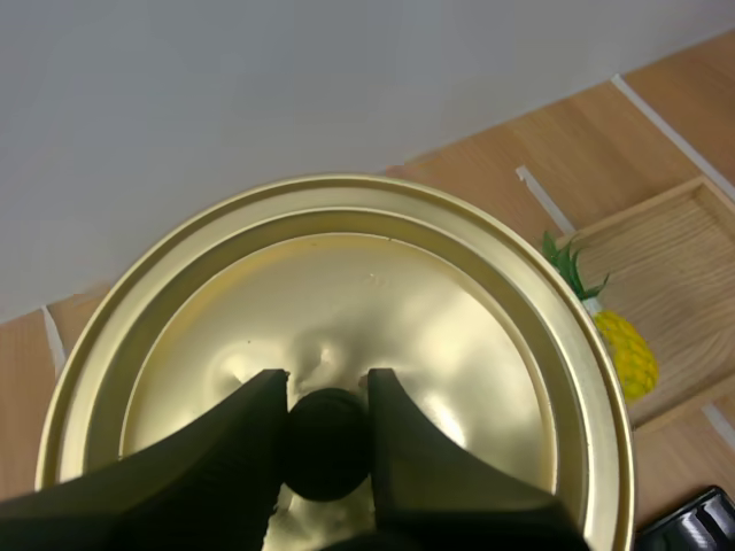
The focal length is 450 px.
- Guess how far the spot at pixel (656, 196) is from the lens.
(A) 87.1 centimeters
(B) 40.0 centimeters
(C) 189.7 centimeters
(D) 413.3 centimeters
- (B) 40.0 centimeters
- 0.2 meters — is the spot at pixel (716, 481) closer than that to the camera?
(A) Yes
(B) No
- (B) No
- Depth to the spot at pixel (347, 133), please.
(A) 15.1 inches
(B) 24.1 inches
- (A) 15.1 inches
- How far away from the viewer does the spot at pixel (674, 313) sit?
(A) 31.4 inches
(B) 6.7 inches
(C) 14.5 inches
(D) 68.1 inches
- (C) 14.5 inches
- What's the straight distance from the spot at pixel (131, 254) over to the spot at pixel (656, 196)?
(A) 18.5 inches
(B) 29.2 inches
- (A) 18.5 inches
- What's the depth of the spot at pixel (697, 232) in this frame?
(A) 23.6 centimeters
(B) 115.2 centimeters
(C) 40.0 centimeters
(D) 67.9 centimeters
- (C) 40.0 centimeters
